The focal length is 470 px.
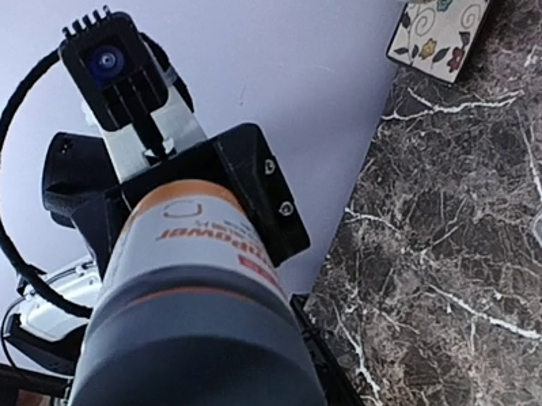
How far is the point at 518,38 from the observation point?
1.553 ft

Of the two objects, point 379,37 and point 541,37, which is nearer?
point 541,37

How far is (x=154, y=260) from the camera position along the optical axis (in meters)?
0.101

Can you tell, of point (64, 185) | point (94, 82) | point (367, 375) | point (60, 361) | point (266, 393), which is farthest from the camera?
point (367, 375)

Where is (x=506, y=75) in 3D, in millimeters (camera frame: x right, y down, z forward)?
(274, -150, 484)

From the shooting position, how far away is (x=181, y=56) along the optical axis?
2.223 feet

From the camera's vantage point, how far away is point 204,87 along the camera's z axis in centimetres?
70.2

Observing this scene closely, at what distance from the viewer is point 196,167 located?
0.210 metres

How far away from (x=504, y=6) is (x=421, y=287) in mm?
368

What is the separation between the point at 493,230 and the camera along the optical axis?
452 millimetres

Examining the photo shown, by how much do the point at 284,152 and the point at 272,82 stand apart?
0.117 meters

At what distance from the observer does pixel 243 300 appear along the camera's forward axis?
0.287 feet

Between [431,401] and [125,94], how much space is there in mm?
442

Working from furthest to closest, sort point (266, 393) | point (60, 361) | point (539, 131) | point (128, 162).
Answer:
point (60, 361), point (539, 131), point (128, 162), point (266, 393)

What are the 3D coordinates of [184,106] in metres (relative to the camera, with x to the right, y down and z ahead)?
(-0.043, -0.049, 0.227)

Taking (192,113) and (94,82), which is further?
(192,113)

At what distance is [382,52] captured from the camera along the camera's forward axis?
2.492ft

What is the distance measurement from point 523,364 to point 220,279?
0.389 m

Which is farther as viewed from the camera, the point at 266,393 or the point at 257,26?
the point at 257,26

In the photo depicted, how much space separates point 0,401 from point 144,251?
972mm

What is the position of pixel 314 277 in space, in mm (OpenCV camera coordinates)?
(80, 136, 842)

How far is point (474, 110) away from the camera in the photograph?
20.70 inches

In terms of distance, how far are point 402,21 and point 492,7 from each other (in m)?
0.193
